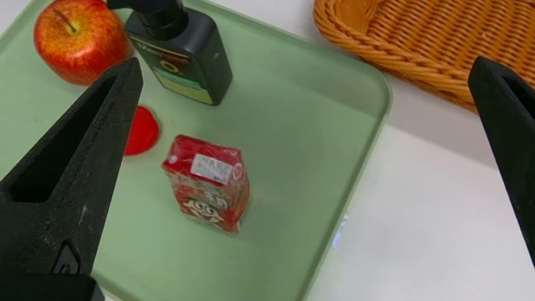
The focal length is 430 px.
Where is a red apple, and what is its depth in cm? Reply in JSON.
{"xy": [79, 32], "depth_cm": 36.4}
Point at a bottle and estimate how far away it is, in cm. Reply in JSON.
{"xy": [173, 32], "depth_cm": 30.4}
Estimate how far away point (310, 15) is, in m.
0.433
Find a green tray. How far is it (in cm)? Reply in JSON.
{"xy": [300, 114], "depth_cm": 38.4}
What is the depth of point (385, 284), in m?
0.321
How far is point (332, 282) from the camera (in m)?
0.324
